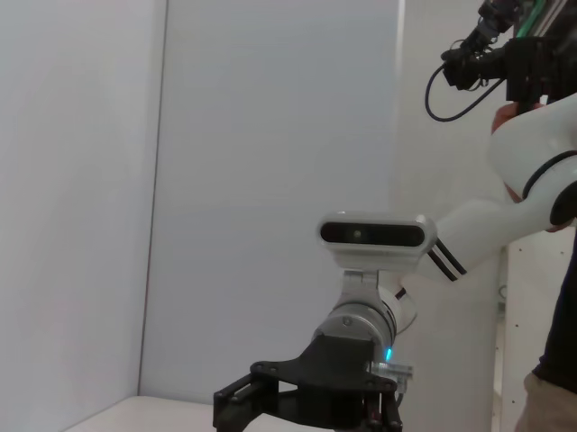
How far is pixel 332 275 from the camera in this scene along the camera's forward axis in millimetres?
828

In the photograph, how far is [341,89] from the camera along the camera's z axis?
0.828 metres

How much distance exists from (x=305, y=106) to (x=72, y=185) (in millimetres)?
357

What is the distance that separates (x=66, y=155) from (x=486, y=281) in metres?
1.277

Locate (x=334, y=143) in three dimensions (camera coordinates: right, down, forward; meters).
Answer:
(0.079, -0.114, 0.830)

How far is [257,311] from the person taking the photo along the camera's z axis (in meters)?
0.852

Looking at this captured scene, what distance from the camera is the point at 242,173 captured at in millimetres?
859

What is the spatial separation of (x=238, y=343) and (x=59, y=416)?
0.887ft

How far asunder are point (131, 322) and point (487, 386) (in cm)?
113.6

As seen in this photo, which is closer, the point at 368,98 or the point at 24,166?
the point at 24,166

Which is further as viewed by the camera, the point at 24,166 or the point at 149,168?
the point at 149,168

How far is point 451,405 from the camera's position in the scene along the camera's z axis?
62.32 inches

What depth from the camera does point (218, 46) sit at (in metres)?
0.868

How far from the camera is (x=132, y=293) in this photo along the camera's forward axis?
0.844 meters

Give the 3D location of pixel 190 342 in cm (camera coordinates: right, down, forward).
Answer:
(-14.6, 19.7, 87.4)

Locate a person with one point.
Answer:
(559,388)

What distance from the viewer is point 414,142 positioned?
4.923 ft
